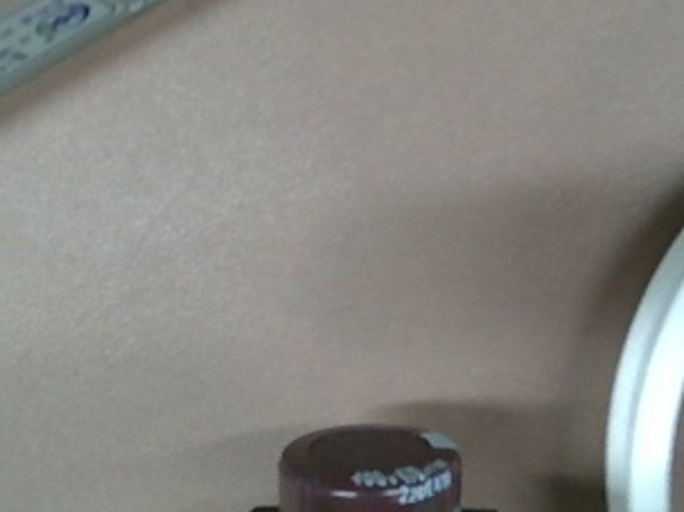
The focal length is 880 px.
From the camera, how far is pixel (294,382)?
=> 0.185 metres
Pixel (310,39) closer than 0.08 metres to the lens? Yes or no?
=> no
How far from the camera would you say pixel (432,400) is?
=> 0.181 metres
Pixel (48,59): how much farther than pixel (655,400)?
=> 0.037 metres
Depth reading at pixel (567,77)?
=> 0.175 metres
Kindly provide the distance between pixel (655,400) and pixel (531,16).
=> 0.080 metres
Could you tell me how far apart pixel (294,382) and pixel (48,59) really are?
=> 0.084 metres
